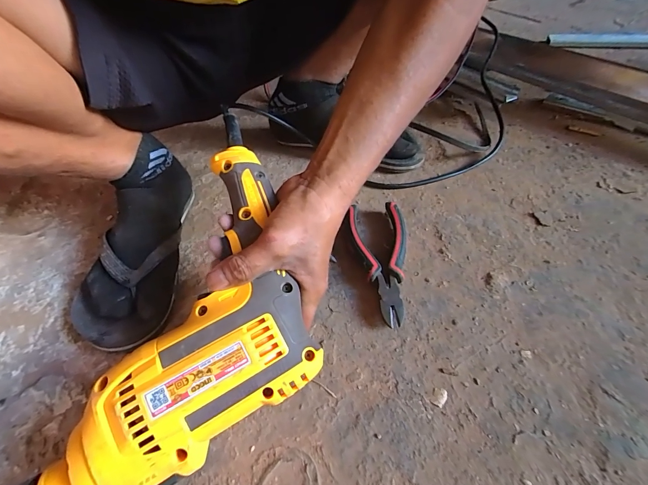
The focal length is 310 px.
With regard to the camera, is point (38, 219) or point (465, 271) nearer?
point (465, 271)

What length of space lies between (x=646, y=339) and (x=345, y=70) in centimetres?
42.8

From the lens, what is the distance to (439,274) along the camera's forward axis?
1.083ft

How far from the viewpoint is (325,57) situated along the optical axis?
1.317 ft

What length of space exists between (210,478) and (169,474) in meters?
0.050

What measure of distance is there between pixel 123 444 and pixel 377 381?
0.183 metres

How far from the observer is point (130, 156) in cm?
31.9

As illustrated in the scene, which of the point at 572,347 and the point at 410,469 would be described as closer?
the point at 410,469

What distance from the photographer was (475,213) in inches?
14.91

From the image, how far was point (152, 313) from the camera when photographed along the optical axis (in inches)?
11.86

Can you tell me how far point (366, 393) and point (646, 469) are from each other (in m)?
0.191

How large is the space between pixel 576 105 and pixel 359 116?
19.45 inches

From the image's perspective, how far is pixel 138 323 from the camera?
30.1 centimetres

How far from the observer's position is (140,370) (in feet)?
0.651

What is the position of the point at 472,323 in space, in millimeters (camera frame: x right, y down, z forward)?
(138, 76, 291)

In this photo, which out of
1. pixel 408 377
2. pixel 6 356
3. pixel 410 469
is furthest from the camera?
pixel 6 356

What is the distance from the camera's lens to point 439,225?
372 mm

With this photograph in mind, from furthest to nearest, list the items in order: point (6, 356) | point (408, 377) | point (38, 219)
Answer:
point (38, 219) → point (6, 356) → point (408, 377)

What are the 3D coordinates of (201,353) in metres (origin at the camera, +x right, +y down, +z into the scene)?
(-0.080, 0.073, 0.203)

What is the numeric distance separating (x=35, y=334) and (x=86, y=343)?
0.058 m

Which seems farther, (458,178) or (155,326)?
(458,178)

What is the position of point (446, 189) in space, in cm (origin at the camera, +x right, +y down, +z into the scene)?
(16.2, -7.0, 41.3)

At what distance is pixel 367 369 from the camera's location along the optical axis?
273 mm
